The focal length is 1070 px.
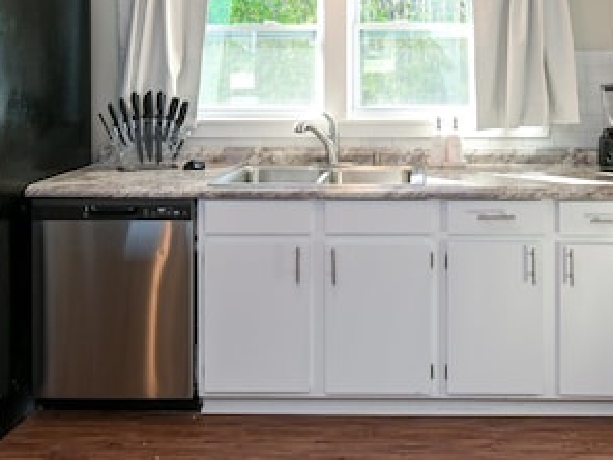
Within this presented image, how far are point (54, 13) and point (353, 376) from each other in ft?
6.05

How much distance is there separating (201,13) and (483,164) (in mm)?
1378

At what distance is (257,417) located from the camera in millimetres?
4128

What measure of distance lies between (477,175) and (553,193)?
1.83 feet

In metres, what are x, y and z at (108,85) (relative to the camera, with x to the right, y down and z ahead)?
(-0.87, -0.63, 4.81)

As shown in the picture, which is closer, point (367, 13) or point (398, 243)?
point (398, 243)

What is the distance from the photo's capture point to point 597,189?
3881 mm

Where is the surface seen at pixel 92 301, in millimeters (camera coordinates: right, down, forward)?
(-793, 266, 4080)

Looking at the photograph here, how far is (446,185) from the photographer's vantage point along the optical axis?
3983 millimetres

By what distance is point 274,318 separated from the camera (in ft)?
13.4

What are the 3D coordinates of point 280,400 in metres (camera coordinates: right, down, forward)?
(-0.10, 0.66, 4.15)

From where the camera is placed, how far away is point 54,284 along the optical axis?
4099mm

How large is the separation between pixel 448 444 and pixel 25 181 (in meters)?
1.82

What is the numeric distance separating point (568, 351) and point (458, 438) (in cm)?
53

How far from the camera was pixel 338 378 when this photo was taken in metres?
4.06

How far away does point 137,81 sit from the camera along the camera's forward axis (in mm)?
4671

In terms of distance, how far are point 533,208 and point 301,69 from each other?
1.37 metres

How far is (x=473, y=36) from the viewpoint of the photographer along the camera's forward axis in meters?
4.57

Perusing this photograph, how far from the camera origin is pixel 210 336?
161 inches
